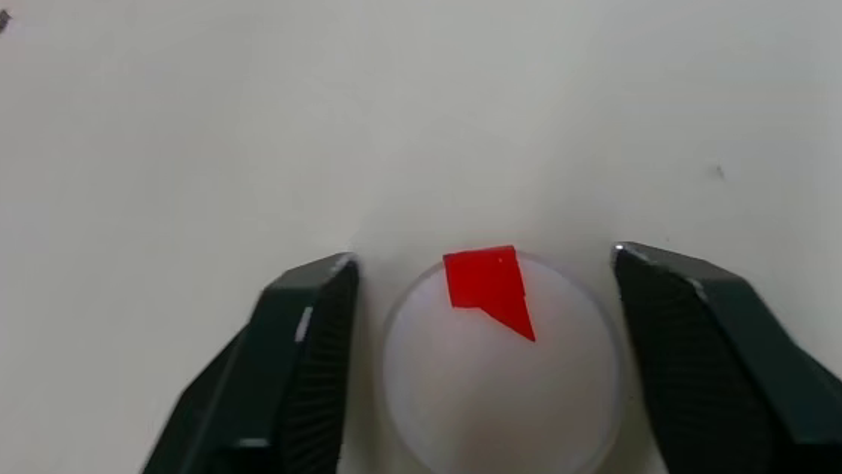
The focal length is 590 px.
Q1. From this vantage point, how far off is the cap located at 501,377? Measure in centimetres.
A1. 8.8 centimetres

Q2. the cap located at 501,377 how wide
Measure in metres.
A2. 0.039 metres

